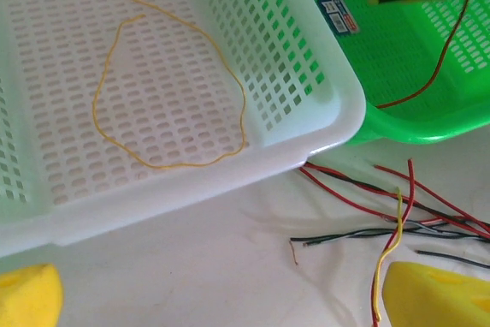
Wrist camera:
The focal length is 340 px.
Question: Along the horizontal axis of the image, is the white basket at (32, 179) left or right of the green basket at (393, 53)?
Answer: left

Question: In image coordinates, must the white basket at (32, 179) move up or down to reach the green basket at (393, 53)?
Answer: up

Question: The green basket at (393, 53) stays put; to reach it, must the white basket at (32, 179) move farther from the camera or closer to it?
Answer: farther

